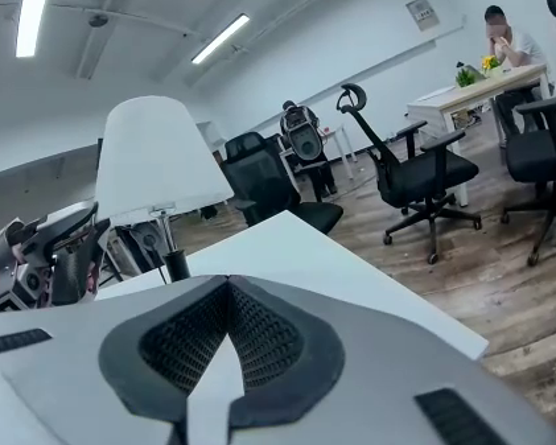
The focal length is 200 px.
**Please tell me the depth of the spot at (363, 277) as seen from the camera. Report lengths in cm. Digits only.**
30.1

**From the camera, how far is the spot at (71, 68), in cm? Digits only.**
145.7

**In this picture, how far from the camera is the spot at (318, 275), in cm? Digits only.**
34.8

